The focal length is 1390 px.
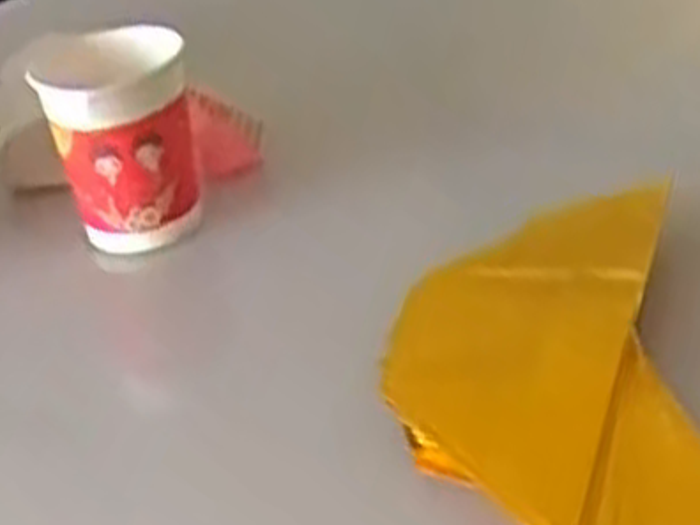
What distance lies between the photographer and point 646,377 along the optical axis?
45.8 cm

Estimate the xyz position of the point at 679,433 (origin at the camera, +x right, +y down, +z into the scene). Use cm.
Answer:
(10.6, 5.5, 43.9)

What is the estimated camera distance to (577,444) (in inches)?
16.59

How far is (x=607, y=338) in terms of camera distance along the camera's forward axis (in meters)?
0.471

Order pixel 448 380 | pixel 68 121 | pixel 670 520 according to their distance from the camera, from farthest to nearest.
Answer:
1. pixel 68 121
2. pixel 448 380
3. pixel 670 520

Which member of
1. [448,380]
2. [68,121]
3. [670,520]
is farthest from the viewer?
[68,121]

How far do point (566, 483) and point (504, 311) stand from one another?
0.314 ft

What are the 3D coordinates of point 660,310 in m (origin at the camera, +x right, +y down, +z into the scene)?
(0.129, 0.020, 0.569)

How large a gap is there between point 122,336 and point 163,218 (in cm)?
7.1

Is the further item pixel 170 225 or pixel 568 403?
pixel 170 225

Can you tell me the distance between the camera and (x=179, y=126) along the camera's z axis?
24.40 inches

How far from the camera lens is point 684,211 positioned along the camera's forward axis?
1.859ft

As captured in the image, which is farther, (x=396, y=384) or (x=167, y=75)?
(x=167, y=75)

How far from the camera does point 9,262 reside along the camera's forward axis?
65.5cm

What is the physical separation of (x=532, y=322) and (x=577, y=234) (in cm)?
5.5

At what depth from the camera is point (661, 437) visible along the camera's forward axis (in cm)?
44.0

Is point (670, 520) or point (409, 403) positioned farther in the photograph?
point (409, 403)

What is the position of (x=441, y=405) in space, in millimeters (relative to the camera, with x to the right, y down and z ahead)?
(30, 47, 452)

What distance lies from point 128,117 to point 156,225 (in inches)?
2.27

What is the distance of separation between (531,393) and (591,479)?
1.85 inches

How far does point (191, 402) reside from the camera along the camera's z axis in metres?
0.664

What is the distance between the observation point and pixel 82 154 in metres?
0.601

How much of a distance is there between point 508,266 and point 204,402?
208 mm
